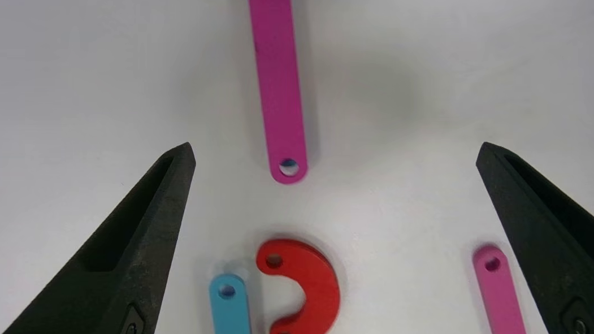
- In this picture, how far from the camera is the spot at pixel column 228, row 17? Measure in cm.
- 18.5 cm
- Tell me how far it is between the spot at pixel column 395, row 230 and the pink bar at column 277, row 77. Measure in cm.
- 10.8 cm
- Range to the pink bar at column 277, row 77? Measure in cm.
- 17.9 cm
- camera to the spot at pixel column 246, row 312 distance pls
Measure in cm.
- 20.7 cm
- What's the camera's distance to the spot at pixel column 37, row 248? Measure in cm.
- 21.3 cm
